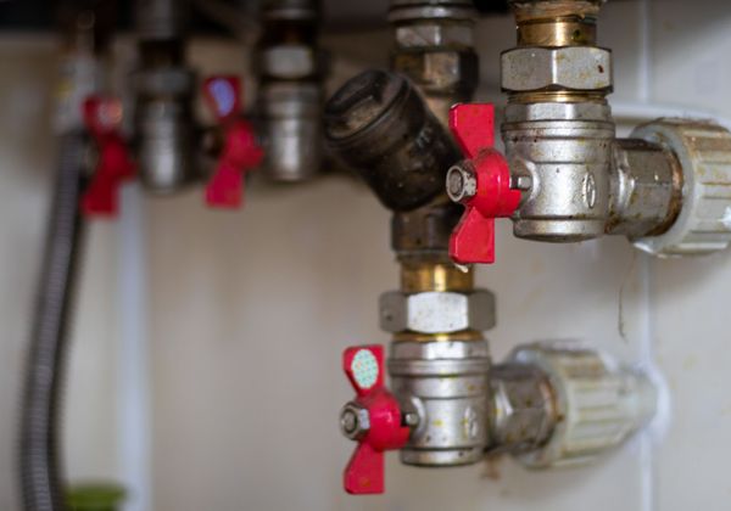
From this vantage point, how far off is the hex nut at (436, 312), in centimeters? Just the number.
71.9
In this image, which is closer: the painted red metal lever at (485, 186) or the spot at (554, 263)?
painted red metal lever at (485, 186)
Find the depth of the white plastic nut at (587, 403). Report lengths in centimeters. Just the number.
74.2
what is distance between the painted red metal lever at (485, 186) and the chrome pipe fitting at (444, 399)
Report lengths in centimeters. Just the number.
9.0
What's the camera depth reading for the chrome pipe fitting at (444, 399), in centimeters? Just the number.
70.3
